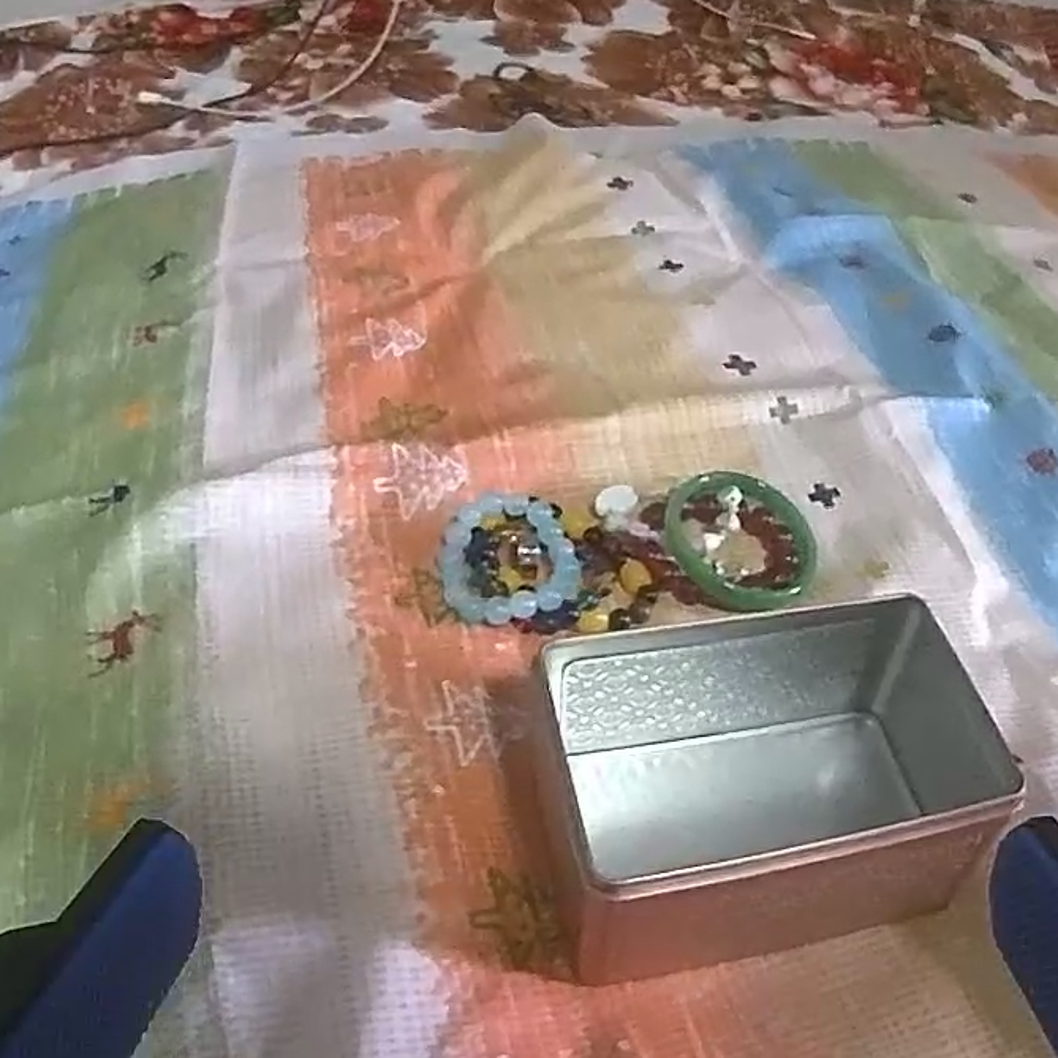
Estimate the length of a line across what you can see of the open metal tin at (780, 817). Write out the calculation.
Physical size ≈ 11.2 cm
Edges: (746, 615), (802, 944)
Size in the image = sqrt((802 - 746)^2 + (944 - 615)^2) = 334 px
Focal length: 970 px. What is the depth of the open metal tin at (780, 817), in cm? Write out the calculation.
Depth = focal length * physical size / size in the image = 970 * 11.2 / 334 = 32.5 cm
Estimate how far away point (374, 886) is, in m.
0.303
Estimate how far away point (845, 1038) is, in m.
0.278
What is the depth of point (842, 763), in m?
0.357
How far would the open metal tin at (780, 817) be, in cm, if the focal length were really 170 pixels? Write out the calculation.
Depth = focal length * physical size / size in the image = 170 * 11.2 / 334 = 5.7 cm
